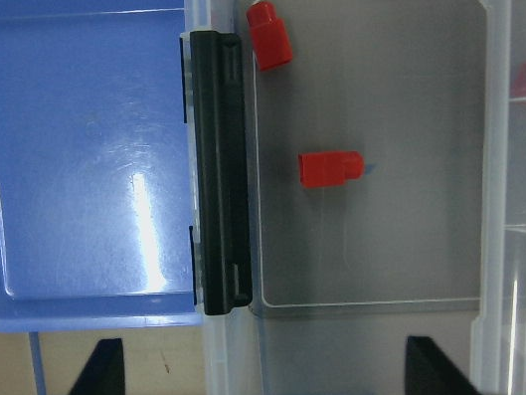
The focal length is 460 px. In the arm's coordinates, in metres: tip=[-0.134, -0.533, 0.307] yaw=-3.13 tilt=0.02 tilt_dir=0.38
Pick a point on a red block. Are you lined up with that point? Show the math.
Red block: at (322, 169)
Spot straight below the gripper: (255, 238)
Offset right in the image ≈ 0.066 m
Offset up in the image ≈ 0.033 m
Image right, in the arm's axes = (cos(yaw), sin(yaw)) = (cos(-3.13), sin(-3.13)) = (-1.000, -0.012)
Image up, in the arm's axes = (-sin(yaw), cos(yaw)) = (0.012, -1.000)
Move = offset right × image right + offset up × image up = 0.066 × (-1.000, -0.012) + 0.033 × (0.012, -1.000) = (-0.066, -0.034) m
Target = tip + move = (-0.134, -0.533) + (-0.066, -0.034) = (-0.200, -0.567) m
Distance to move = √((-0.066)² + (-0.034)²) = 0.074 m
Lined up (within 0.02 m)? 0.074 ≥ 0.02, so no
